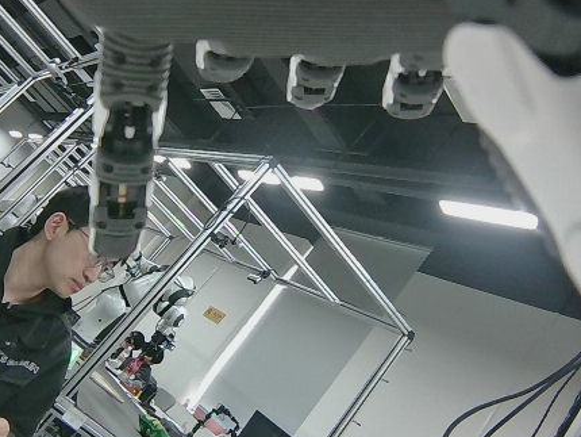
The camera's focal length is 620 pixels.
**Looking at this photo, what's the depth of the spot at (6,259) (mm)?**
Maybe 1359 millimetres.

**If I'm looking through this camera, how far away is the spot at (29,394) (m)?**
1.31 metres or so.

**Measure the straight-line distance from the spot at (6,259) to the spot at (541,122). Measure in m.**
I get 1.44 metres.

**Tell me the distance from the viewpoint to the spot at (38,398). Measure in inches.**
The camera is 52 inches from the spot at (38,398).

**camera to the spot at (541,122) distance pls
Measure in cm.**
Looks like 8 centimetres.

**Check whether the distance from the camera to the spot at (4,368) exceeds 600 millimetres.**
yes

